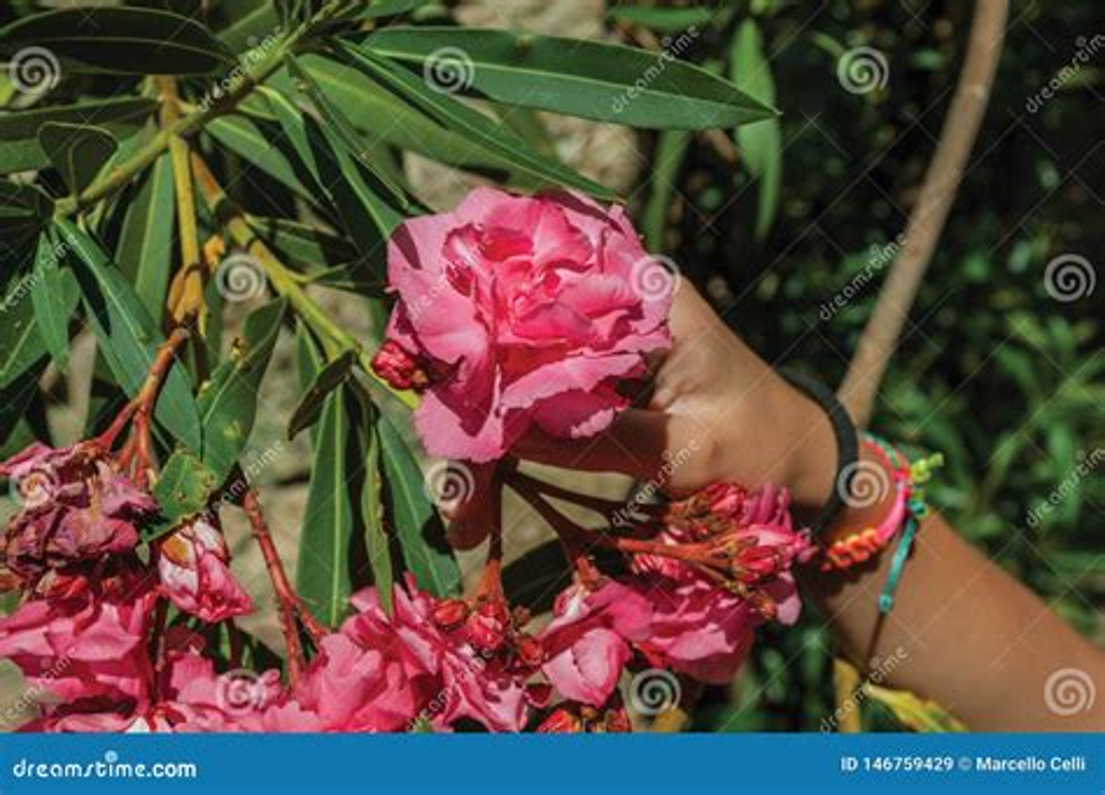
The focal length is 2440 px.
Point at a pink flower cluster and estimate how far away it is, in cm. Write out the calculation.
Position in the image: (518, 320)
Edges: (385, 378), (651, 259)
Size in pixels = sqrt((651 - 385)^2 + (378 - 259)^2) = 291 px
Actual size ≈ 7.1 cm
Depth = focal length * actual size / size in pixels = 2440 * 7.1 / 291 = 59.5 cm
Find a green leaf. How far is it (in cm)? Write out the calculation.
Position in the image: (576, 75)
Edges: (367, 43), (772, 113)
Size in pixels = sqrt((772 - 367)^2 + (113 - 43)^2) = 411 px
Actual size ≈ 11.2 cm
Depth = focal length * actual size / size in pixels = 2440 * 11.2 / 411 = 66.5 cm
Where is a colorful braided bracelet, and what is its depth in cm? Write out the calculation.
Position in the image: (891, 523)
Edges: (880, 609), (908, 460)
Size in pixels = sqrt((908 - 880)^2 + (609 - 460)^2) = 152 px
Actual size ≈ 4.9 cm
Depth = focal length * actual size / size in pixels = 2440 * 4.9 / 152 = 78.7 cm
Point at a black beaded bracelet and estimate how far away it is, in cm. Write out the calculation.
Position in the image: (842, 444)
Edges: (819, 381), (835, 516)
Size in pixels = sqrt((835 - 819)^2 + (516 - 381)^2) = 136 px
Actual size ≈ 4.4 cm
Depth = focal length * actual size / size in pixels = 2440 * 4.4 / 136 = 78.9 cm
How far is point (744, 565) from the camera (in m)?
0.625
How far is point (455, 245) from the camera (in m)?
0.601
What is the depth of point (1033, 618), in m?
0.833
